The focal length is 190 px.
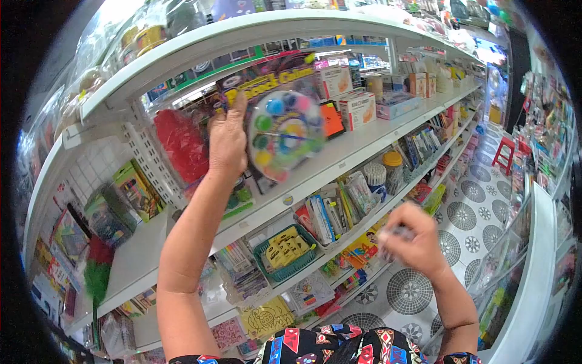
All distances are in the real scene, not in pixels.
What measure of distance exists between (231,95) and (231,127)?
0.054m

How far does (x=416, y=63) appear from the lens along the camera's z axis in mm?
701

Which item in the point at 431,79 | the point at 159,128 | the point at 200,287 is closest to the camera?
the point at 159,128

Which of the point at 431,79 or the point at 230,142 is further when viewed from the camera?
the point at 431,79

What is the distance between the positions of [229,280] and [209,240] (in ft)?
1.435

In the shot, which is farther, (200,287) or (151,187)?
(200,287)

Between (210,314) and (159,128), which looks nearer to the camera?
(159,128)

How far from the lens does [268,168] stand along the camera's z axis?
315 millimetres

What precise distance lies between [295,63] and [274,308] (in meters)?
0.966

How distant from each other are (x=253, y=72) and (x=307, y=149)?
7.51 inches

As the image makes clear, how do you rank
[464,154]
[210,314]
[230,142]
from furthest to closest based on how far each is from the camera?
1. [464,154]
2. [210,314]
3. [230,142]

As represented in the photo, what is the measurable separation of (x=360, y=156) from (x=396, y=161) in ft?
1.112

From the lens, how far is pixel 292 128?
1.017 feet

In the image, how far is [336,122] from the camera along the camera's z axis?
0.526 m

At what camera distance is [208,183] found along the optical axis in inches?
8.68

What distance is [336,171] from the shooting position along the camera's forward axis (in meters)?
0.446

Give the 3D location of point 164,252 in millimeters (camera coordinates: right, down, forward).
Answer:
(-196, 83, 205)

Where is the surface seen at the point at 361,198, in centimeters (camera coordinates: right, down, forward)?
(21.6, 1.3, 63.6)

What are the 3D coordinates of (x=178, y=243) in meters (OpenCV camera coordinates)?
(-0.169, 0.068, 0.212)

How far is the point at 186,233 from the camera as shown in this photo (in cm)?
21.9

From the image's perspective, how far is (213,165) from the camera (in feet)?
0.723

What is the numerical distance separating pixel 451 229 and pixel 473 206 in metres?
0.614

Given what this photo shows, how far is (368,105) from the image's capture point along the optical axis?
552 mm
